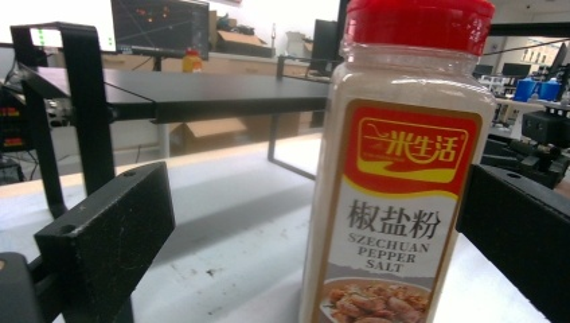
Operator: What distance separates pixel [476, 144] from the camera in millimetres? Digits only.
Robot: 122
Operator: In terms of distance from the camera, does pixel [383, 85] exceed pixel [136, 20]?
Robot: no
Operator: Looking at this photo, what's the depth of the jar at [397, 175] in millimetres? Digits only.
Robot: 124
Operator: Length of the straight line joining pixel [383, 85] and the jar at [397, 175] in millimetres? Digits only.
Robot: 38
Operator: What is the Euclidean distance between pixel [476, 144] and pixel [430, 168] in millimetres? Digits only.
Robot: 22
Operator: Range to pixel [430, 168] in millimetres? Digits only.
Robot: 122
Operator: What is the depth value of pixel [421, 172] in millimetres? Digits only.
Robot: 123
Operator: Looking at this photo, what's the depth of pixel [433, 186] in millimetres? Digits only.
Robot: 125
